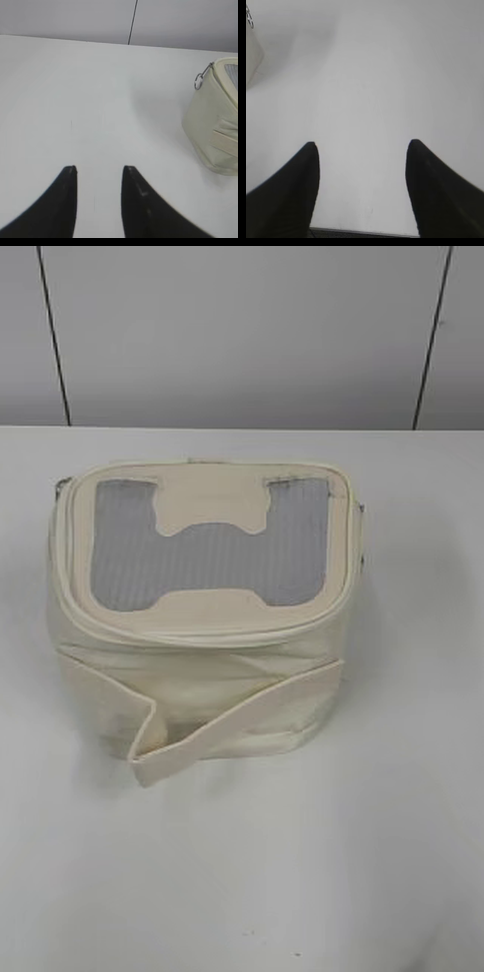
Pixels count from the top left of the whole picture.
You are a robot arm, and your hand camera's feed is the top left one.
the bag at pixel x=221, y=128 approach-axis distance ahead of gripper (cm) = 20.3
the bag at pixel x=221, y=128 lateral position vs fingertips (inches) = right by 6.4
